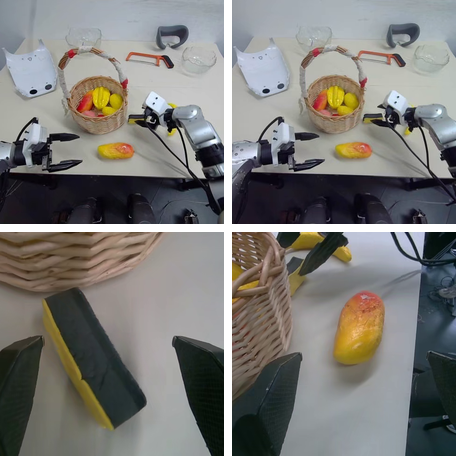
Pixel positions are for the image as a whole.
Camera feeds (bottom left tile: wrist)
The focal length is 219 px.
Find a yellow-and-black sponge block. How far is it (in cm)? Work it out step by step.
Location: (91, 358)
Endpoints: (52, 295), (127, 419)
Apparent span = √((127 - 52)² + (419 - 295)²) = 145 px
Real span ≈ 7.5 cm
Distance from the camera = focal length · real span / apparent span = 219 · 7.5 / 145 = 11.3 cm
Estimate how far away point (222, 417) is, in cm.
6.5
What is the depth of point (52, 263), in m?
0.118
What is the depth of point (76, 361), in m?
0.112
